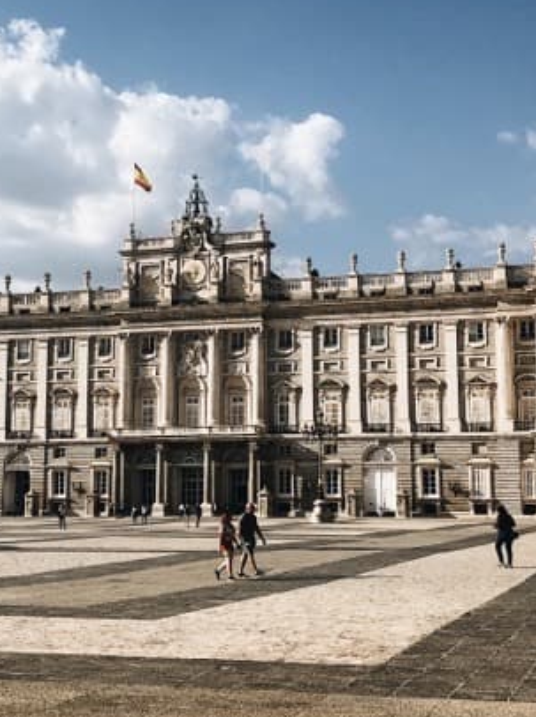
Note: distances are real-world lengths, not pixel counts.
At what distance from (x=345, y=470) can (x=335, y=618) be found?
2423 inches

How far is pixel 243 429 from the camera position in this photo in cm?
7763

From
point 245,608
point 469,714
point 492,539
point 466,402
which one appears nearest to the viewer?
point 469,714

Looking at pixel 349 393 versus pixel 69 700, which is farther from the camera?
pixel 349 393

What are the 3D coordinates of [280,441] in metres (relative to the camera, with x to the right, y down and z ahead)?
(0.85, 5.93, 76.83)

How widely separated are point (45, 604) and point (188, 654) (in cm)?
537

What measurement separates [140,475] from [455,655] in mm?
69593

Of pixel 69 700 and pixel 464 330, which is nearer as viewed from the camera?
pixel 69 700

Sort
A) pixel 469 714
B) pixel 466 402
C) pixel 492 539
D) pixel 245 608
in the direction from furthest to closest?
pixel 466 402, pixel 492 539, pixel 245 608, pixel 469 714

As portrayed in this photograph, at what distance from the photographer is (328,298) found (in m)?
77.1

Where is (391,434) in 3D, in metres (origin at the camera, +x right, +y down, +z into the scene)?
(8.59, 5.29, 75.25)

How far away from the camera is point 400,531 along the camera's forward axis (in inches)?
1899

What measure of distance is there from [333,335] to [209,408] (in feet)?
34.4

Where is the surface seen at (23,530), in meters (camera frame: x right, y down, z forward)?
(-11.46, 8.04, 50.08)

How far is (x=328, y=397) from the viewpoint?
3021 inches

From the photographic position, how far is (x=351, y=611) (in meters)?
15.5

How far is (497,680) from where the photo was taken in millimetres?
9863

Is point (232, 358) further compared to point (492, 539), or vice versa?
point (232, 358)

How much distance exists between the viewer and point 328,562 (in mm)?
27121

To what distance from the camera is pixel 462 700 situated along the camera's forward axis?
8924 millimetres

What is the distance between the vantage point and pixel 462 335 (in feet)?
245

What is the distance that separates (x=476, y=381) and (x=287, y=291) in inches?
598

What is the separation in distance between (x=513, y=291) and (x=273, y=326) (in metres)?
17.3
